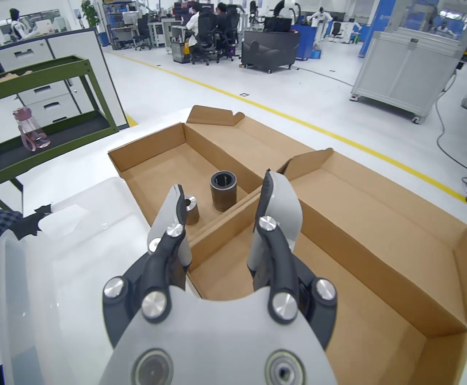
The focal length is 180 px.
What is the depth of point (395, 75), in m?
1.953
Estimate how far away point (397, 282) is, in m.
0.213
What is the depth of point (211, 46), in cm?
367.1
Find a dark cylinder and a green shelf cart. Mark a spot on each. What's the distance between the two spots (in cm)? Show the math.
Dark cylinder: at (223, 190), depth ~ 32.1 cm
Green shelf cart: at (73, 132), depth ~ 98.0 cm
Gap in the image plane ~ 93.7 cm
Depth gap = 98.0 - 32.1 = 65.9 cm
Straight-line distance = sqrt(gap in the image plane**2 + depth gap**2) = sqrt(93.7**2 + 65.9**2) = 114.6 cm
